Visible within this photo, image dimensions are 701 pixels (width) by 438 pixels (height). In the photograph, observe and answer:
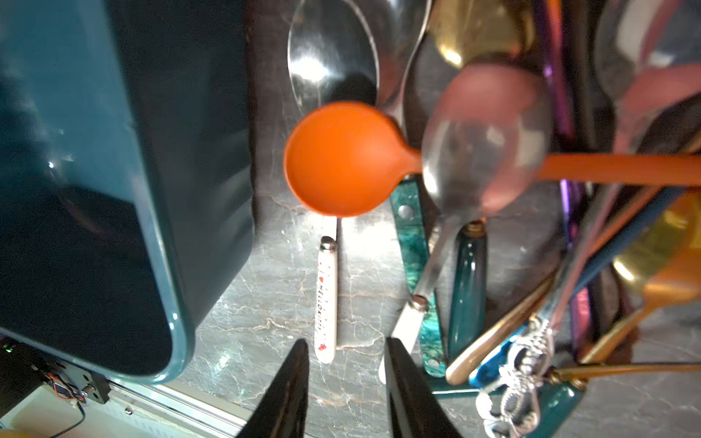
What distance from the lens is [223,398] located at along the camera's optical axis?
0.782ft

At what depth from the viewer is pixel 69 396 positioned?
302 millimetres

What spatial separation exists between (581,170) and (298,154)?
0.093 meters

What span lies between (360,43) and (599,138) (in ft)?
0.284

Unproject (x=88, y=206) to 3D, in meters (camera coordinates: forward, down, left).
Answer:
(0.153, -0.005, 0.161)

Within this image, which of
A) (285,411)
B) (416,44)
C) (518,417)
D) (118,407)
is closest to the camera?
(285,411)

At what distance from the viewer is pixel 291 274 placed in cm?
15.0

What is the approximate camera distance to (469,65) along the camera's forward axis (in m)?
0.080

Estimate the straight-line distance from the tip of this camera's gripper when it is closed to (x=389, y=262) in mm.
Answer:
49

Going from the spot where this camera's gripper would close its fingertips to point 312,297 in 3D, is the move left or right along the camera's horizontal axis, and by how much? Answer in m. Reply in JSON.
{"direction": "left", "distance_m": 0.022}

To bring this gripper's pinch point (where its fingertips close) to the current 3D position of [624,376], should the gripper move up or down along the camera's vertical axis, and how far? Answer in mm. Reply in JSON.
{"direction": "down", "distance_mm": 26}

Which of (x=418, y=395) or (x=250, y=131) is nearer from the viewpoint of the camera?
(x=418, y=395)

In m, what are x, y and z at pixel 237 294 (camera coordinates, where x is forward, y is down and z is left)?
(0.170, 0.052, 0.075)

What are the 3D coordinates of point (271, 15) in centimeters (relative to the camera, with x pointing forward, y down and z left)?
(9.6, -7.2, 2.9)

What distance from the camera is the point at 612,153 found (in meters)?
0.082

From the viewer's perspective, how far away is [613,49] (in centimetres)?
7.1

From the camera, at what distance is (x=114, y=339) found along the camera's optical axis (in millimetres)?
124

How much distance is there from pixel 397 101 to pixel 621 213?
0.283ft

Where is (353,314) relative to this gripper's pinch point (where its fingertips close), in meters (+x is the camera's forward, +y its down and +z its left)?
(0.057, 0.007, -0.004)

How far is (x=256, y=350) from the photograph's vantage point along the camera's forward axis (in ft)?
0.631

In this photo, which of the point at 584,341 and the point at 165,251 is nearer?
the point at 165,251

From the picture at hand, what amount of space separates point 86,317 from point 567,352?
0.254 metres

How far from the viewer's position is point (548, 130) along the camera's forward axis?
78 millimetres

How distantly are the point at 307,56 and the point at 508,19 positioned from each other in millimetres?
66

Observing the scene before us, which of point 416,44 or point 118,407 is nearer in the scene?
point 416,44

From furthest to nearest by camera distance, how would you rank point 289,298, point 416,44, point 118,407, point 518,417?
point 118,407, point 289,298, point 518,417, point 416,44

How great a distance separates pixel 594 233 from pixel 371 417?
19.0 centimetres
